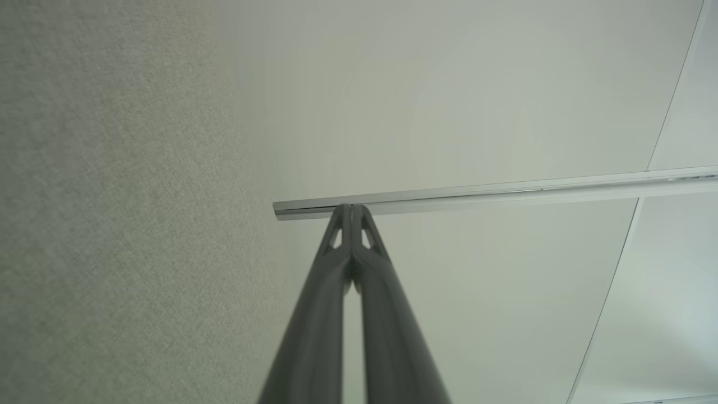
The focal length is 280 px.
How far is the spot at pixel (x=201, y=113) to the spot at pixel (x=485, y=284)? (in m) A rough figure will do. approx. 0.91 metres
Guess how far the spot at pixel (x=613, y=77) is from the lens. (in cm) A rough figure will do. approx. 61 centimetres
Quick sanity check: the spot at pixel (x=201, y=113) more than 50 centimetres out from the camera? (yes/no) no
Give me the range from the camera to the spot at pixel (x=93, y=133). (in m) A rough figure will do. approx. 0.15 metres
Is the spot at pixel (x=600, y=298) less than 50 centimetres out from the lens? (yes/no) no
